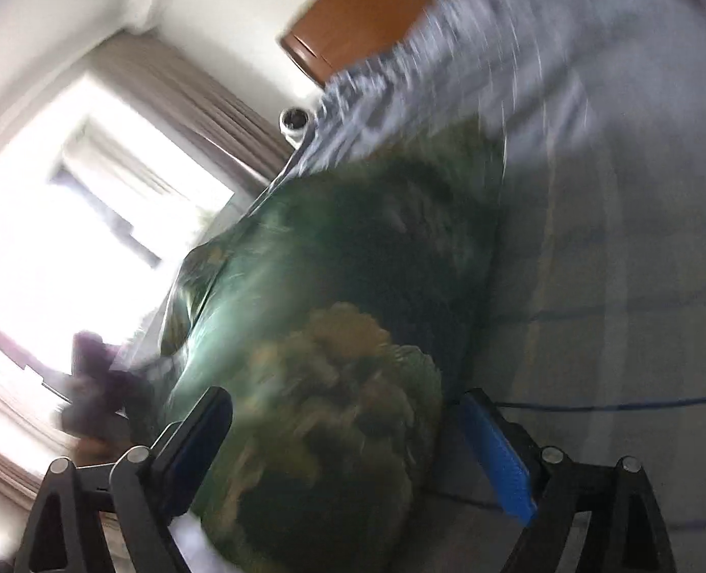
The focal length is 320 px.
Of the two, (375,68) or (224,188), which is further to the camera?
(224,188)

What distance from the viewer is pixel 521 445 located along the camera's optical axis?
0.069 metres

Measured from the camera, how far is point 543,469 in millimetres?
59

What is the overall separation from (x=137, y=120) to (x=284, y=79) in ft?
3.435

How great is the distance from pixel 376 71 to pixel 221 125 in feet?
4.223

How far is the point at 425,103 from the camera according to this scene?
19.77 inches

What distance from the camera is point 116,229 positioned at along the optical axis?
6.554 feet

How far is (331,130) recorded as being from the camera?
960 mm

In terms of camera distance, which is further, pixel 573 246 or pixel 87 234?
pixel 87 234

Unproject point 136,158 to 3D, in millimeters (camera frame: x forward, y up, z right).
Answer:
(1850, 1013, -1663)

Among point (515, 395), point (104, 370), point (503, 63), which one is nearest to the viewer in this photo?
point (515, 395)

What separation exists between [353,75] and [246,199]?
122.9 centimetres

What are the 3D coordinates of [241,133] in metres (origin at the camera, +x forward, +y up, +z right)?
(1.916, 1.086, -0.776)

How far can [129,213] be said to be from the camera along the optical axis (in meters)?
2.023

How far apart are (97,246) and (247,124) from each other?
156.3 cm

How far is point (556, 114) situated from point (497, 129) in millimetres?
70

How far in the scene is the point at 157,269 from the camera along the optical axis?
2267mm

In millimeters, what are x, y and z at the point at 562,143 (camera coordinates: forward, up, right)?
(197, 120, 174)

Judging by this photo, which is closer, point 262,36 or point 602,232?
point 602,232

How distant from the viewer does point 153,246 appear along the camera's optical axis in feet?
7.270

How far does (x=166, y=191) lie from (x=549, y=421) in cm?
264.4

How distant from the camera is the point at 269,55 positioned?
1592 millimetres

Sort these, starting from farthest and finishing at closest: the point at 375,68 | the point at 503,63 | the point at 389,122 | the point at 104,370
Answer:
the point at 375,68
the point at 389,122
the point at 503,63
the point at 104,370
